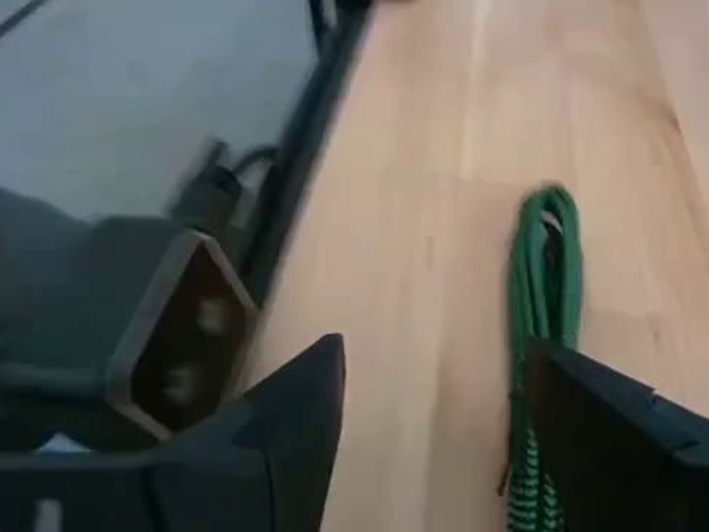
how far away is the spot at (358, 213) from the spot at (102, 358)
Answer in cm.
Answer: 11.5 centimeters
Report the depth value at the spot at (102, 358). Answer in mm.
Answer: 110 millimeters
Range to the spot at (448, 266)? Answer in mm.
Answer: 178 millimeters
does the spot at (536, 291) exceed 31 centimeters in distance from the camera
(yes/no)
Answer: No
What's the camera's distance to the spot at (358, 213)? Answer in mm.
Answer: 200 millimeters
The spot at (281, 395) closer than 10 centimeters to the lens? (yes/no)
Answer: Yes
